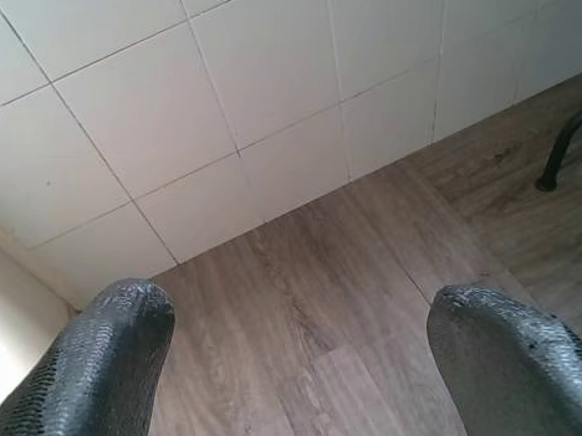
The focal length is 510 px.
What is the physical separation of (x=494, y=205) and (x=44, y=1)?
78.1 centimetres

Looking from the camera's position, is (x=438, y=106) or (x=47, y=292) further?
(x=438, y=106)

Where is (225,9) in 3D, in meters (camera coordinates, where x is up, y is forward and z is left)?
(0.270, 0.664, 0.085)

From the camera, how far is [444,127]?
103.0 cm

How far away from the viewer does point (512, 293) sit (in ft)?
2.741

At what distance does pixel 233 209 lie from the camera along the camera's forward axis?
93.7 cm

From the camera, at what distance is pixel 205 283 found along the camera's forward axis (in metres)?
0.946

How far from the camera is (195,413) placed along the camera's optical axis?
0.798 meters

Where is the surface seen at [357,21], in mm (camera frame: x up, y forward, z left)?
(290, 769, -97)

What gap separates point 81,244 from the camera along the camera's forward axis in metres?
0.841

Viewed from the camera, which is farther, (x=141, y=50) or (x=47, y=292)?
(x=47, y=292)

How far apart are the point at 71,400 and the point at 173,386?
0.835 meters

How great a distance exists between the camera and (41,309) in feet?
2.625

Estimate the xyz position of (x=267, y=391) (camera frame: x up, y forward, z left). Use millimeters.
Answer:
(-281, 798, 38)

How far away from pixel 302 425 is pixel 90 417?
756 mm

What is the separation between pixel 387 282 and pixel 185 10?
21.02 inches

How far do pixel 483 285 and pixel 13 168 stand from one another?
74.8 cm

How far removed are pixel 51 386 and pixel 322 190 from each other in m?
0.956

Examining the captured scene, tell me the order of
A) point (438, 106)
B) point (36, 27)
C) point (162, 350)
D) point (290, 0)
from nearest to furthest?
point (162, 350) → point (36, 27) → point (290, 0) → point (438, 106)

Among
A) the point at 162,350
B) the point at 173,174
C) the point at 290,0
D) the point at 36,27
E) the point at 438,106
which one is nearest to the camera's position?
the point at 162,350

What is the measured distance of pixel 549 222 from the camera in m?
0.908

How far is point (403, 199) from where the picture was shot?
38.65 inches

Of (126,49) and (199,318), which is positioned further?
(199,318)
